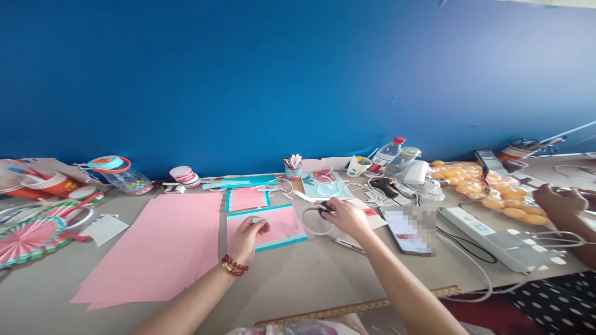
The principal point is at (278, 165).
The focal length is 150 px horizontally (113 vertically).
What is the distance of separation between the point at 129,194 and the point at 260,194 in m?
0.450

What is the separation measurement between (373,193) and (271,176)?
392mm

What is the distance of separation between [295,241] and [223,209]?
0.252 m

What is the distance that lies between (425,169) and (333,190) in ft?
1.247

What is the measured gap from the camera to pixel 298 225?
0.428 metres

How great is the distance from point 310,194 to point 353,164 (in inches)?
9.33

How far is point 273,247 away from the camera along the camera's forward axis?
1.239ft

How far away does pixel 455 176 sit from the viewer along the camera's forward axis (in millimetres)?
572

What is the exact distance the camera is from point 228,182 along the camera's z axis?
0.561 metres

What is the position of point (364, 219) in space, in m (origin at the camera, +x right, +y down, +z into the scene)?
(0.197, 0.164, 0.332)

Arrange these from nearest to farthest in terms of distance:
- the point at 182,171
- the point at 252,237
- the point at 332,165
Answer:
the point at 252,237, the point at 182,171, the point at 332,165

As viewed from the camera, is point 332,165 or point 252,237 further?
point 332,165

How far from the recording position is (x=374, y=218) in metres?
0.430

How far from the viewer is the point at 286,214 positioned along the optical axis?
457mm

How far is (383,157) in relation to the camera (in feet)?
1.797

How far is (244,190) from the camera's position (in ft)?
1.751

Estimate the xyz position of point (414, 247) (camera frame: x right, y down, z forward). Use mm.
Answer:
(354, 282, 377)

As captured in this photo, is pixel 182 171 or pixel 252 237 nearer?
pixel 252 237

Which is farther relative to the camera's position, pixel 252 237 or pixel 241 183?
pixel 241 183

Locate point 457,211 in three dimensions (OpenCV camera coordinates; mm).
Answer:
(574, 192, 463)

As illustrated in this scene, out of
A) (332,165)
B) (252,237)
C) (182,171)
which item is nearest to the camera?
(252,237)

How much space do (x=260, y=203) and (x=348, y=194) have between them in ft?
1.056

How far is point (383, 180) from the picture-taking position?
0.571 m
